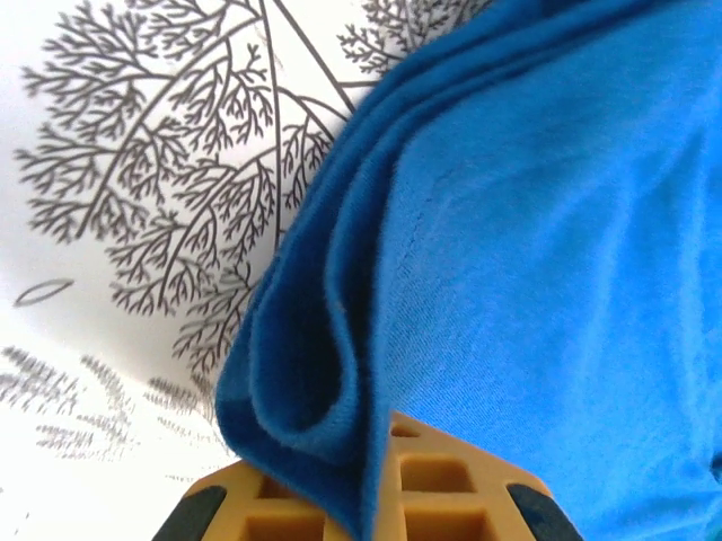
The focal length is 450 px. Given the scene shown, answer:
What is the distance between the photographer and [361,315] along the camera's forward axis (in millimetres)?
79

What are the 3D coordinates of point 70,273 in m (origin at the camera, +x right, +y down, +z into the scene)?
(-0.042, 0.000, 0.065)

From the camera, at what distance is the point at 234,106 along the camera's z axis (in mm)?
64

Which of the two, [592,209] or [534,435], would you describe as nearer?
[592,209]

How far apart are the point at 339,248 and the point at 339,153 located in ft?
0.052

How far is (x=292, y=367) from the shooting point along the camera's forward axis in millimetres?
75

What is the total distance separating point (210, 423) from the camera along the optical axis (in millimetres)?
91

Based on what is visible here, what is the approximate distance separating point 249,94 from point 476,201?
4.7cm

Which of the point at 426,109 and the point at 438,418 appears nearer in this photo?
the point at 426,109

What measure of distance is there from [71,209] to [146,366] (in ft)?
0.101

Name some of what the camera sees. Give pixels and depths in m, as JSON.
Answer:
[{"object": "blue cloth", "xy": [542, 225], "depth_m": 0.095}]

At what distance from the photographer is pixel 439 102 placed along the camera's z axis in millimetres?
75

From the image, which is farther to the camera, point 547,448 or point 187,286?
point 547,448

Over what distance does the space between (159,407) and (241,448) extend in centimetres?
2.2

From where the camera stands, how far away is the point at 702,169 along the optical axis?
110mm

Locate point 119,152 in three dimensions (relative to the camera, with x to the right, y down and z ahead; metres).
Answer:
(-0.032, -0.016, 0.060)

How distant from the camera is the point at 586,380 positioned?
5.18 inches

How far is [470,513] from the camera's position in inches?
2.30
